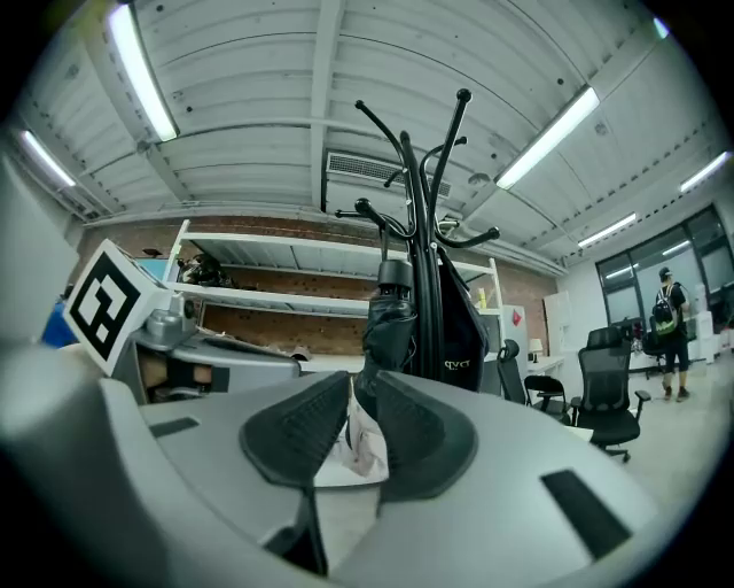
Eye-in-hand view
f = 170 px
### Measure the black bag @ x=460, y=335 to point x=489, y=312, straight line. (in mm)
1499 millimetres.

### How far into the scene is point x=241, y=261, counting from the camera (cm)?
155.7 centimetres.

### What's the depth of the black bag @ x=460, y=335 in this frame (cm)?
26.1 centimetres.

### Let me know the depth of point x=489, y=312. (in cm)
139.2 centimetres.

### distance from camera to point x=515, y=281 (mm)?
2577 millimetres.

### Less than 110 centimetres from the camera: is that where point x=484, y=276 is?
No.

